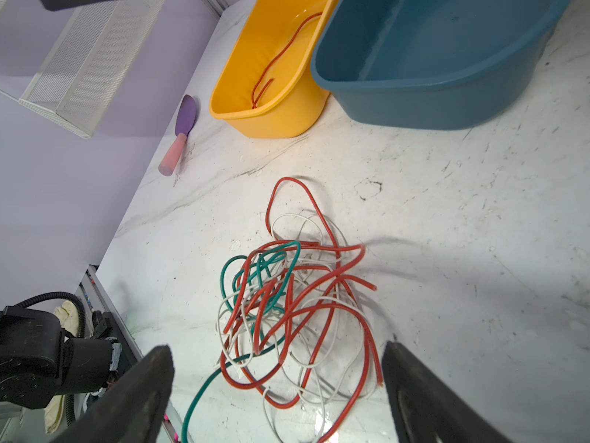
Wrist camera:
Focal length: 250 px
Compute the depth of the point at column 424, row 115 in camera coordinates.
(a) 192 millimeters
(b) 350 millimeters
a
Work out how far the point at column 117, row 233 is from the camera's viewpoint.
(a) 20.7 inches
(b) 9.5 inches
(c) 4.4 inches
a
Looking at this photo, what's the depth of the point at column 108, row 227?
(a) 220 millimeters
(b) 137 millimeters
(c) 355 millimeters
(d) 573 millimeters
d
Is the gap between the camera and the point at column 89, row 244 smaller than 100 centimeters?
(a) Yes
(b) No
a
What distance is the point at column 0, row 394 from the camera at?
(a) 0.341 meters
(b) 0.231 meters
b
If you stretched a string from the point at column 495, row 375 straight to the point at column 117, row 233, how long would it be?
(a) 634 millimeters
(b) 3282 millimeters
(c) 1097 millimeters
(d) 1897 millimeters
a
